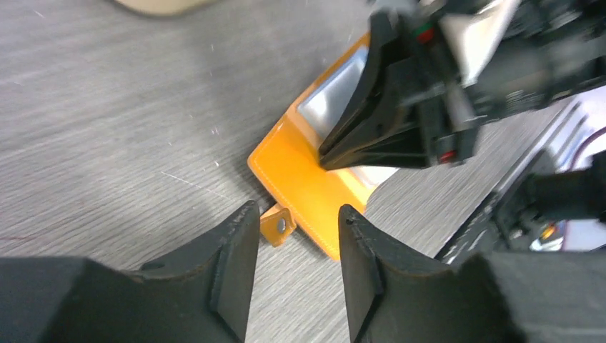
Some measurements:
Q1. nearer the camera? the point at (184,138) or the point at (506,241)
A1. the point at (184,138)

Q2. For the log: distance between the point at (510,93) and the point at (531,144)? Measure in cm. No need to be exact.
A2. 39 cm

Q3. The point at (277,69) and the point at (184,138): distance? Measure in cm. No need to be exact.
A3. 10 cm

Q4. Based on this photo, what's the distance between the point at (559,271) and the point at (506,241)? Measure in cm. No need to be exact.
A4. 40 cm

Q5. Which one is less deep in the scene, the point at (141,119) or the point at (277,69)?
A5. the point at (141,119)

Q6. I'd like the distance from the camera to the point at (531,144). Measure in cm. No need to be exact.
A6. 45 cm

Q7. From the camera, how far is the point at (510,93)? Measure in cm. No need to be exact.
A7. 15 cm

